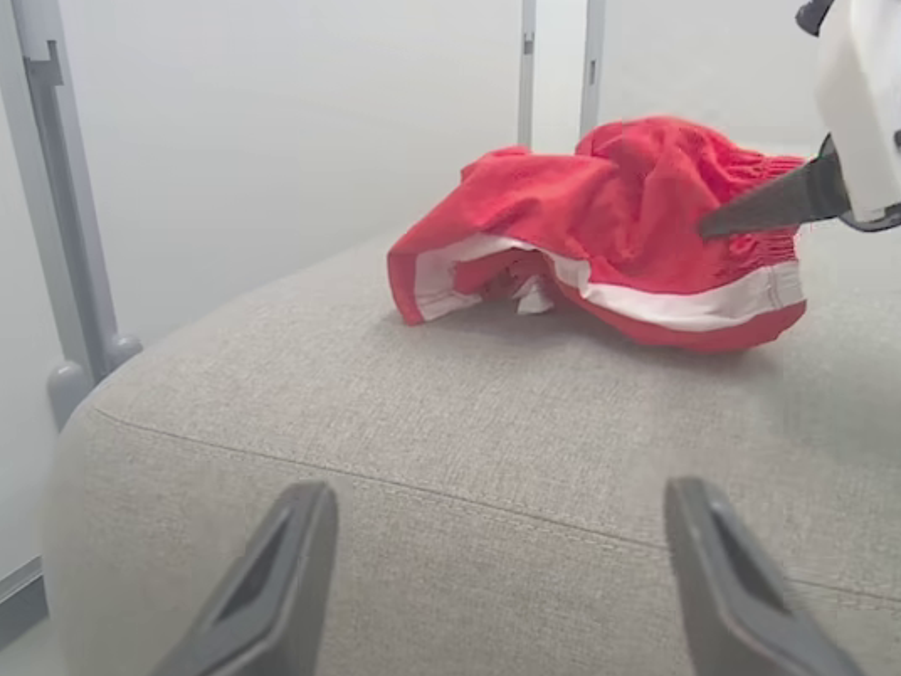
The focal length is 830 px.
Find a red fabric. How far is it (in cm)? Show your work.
Position in the image: (600, 209)
Endpoints: (432, 211), (791, 244)
Apparent size = sqrt((791 - 432)^2 + (244 - 211)^2) = 361 px
Real size: about 18.0 cm
Depth = focal length * real size / apparent size = 830 * 18.0 / 361 = 41.4 cm
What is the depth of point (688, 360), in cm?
41.5
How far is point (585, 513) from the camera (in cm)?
34.1
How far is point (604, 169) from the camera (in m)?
0.41
